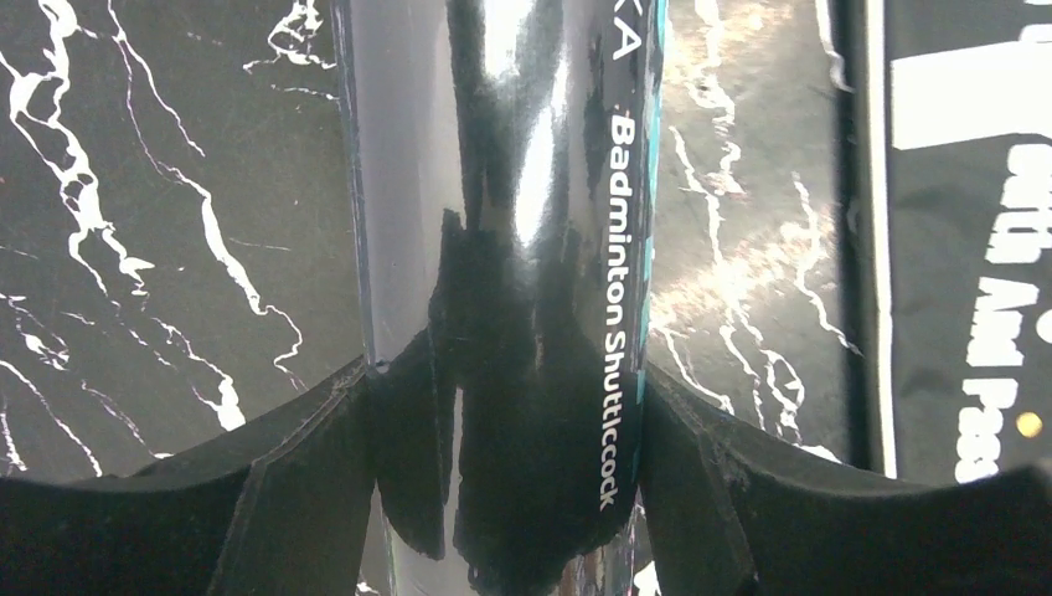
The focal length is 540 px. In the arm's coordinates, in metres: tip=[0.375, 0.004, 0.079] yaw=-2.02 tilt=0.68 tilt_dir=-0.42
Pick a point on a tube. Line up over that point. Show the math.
Tube: at (498, 90)
Where the gripper would land: (508, 367)
Error right in the image ≈ 0.000 m
Error up in the image ≈ 0.063 m
Image right, in the arm's axes = (cos(yaw), sin(yaw)) = (cos(-2.02), sin(-2.02)) = (-0.434, -0.901)
Image up, in the arm's axes = (-sin(yaw), cos(yaw)) = (0.901, -0.434)
Move = error right × image right + error up × image up = 0.000 × (-0.434, -0.901) + 0.063 × (0.901, -0.434) = (0.057, -0.027) m
Target = tip + move = (0.375, 0.004) + (0.057, -0.027) = (0.432, -0.023) m
Length of the move = √(0.057² + (-0.027)²) = 0.063 m
Lined up to begin with (within 0.02 m)? 0.063 ≥ 0.02, so no
